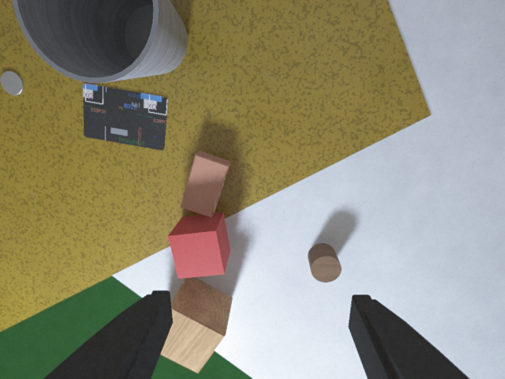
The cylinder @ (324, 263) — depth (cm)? ~30.6 cm
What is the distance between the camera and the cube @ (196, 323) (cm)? ~29.7 cm
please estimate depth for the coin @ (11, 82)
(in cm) ~29.4 cm
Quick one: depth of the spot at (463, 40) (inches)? ~10.3 in
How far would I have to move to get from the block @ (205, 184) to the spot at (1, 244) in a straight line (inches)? ~10.8 in
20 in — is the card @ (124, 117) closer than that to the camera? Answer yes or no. yes
